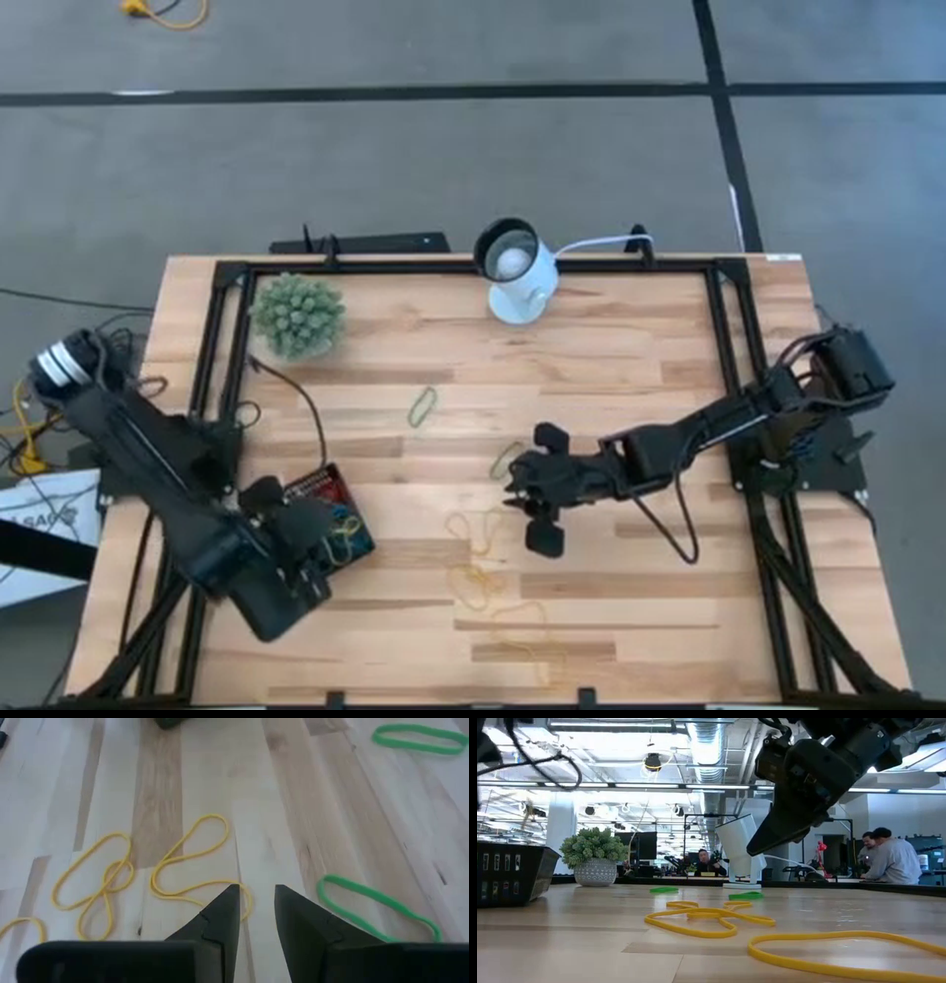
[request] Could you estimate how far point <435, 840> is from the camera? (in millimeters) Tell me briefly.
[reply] I'd say 175 mm.
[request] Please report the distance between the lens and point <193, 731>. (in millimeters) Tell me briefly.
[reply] Roughly 257 mm.
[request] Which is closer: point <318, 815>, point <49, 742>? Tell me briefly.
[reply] Point <318, 815>, I think.
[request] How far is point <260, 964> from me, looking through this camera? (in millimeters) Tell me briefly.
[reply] 152 mm.
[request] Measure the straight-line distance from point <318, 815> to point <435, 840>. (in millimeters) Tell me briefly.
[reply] The distance is about 85 mm.
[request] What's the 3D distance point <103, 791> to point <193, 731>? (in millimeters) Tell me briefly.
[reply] They're about 114 mm apart.
